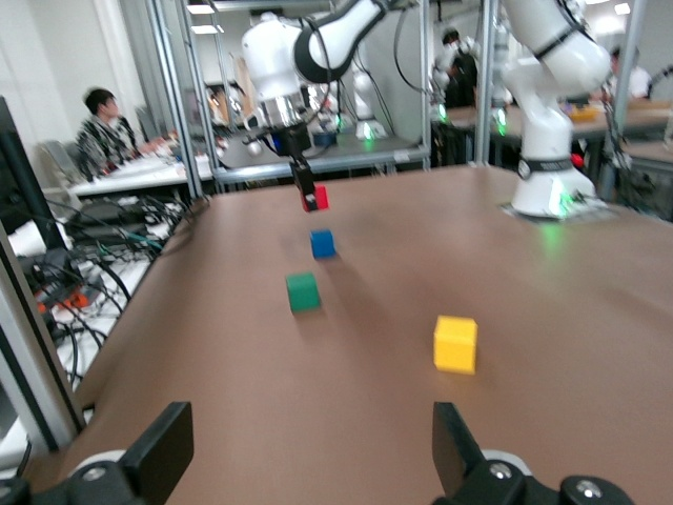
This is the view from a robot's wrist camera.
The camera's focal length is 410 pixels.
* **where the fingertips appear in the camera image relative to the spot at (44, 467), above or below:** above
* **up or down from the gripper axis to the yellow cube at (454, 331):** down
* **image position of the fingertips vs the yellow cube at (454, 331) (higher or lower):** lower
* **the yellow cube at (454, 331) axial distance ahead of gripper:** 0.362 m
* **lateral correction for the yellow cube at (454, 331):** right
